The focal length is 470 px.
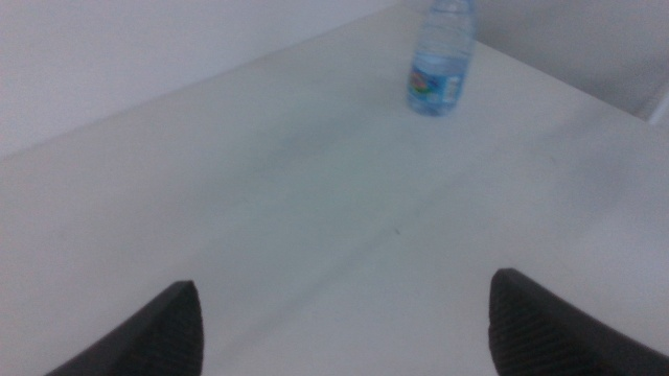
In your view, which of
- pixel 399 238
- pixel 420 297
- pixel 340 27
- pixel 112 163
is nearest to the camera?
pixel 420 297

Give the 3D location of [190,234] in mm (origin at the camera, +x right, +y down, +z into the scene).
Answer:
(-140, 42, 445)

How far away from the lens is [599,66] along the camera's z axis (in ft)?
2.358

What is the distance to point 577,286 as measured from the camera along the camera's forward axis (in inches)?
16.24

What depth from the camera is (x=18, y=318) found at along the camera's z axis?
0.381m

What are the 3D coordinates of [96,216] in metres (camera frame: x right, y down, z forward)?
(-0.235, 0.025, 0.459)

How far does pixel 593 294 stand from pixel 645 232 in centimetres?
10.6

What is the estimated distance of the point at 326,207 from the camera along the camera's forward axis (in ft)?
1.556

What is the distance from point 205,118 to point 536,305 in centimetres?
53.4

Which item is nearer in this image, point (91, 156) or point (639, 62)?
point (91, 156)

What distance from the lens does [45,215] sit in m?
0.458

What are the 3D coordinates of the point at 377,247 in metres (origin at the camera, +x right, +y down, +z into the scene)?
(0.035, 0.053, 0.440)

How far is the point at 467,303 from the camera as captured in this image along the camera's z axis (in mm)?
399

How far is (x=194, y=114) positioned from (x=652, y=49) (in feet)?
2.035

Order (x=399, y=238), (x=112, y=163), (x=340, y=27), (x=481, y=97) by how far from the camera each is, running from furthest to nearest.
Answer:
(x=340, y=27)
(x=481, y=97)
(x=112, y=163)
(x=399, y=238)

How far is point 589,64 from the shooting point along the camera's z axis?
729 mm

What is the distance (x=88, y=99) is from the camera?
534 millimetres

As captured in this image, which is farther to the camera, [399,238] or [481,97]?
[481,97]

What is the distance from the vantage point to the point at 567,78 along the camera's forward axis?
2.521 ft

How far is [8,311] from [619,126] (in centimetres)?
66.6

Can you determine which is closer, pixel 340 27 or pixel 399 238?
pixel 399 238

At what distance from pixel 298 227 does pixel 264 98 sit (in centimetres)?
22.3

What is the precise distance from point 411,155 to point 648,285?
0.256m
